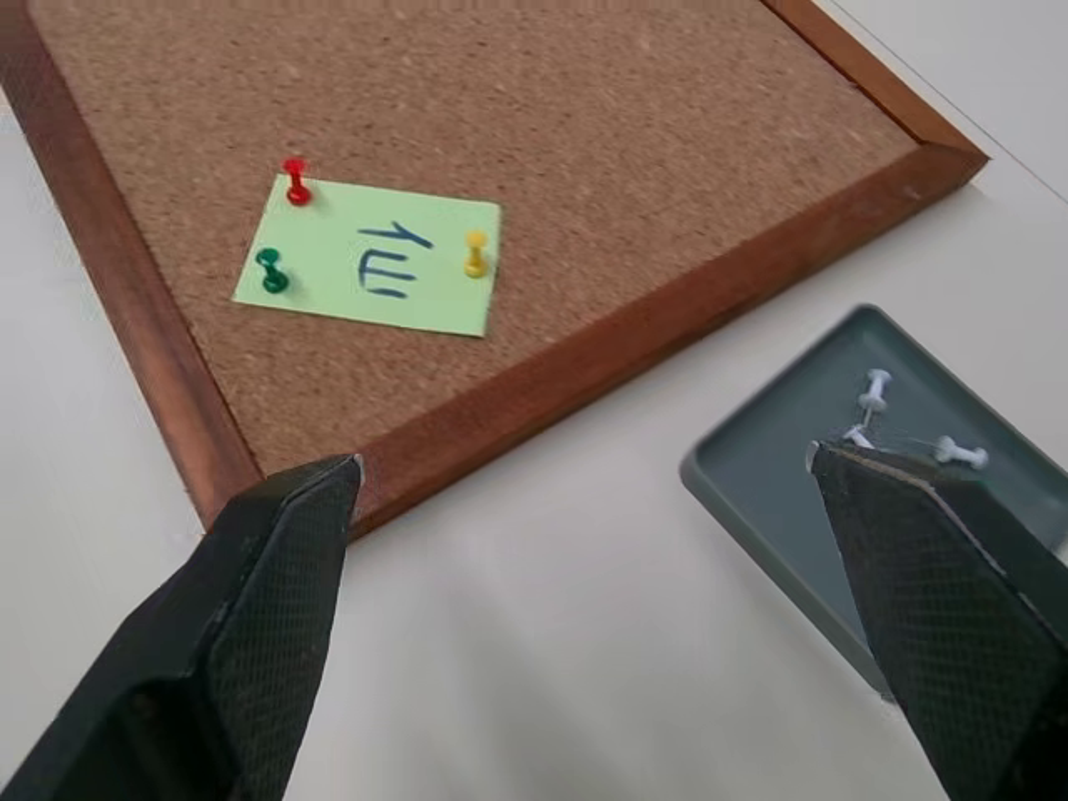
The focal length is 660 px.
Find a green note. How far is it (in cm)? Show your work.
Pixel: (369, 254)
Endpoints: (255, 239), (496, 271)
Apparent span = √((496 - 255)² + (271 - 239)²) = 243 px
Real span ≈ 7.5 cm
Distance from the camera = focal length × real span / apparent span = 660 × 7.5 / 243 = 20.4 cm
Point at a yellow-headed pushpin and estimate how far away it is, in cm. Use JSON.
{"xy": [476, 237], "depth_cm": 19.8}
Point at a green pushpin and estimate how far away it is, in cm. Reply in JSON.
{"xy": [276, 282], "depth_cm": 19.5}
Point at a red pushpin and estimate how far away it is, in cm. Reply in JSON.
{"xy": [297, 192], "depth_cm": 20.8}
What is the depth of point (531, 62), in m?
0.245
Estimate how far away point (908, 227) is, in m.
0.242
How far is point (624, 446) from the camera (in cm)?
19.7
